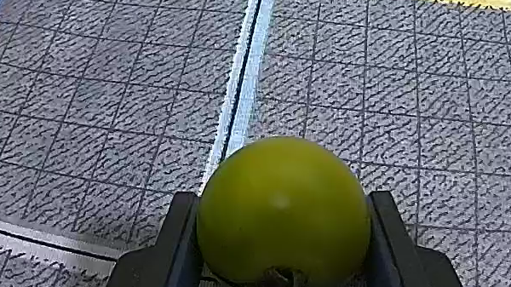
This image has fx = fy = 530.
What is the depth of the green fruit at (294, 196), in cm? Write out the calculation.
Actual size ≈ 3.1 cm
Opposite edges: (259, 286), (315, 143)
Size in the image = sqrt((315 - 259)^2 + (286 - 143)^2) = 154 px
Depth = focal length * actual size / size in the image = 530 * 3.1 / 154 = 10.7 cm
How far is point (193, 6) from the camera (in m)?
0.177
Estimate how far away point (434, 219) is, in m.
0.126
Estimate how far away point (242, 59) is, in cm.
16.1
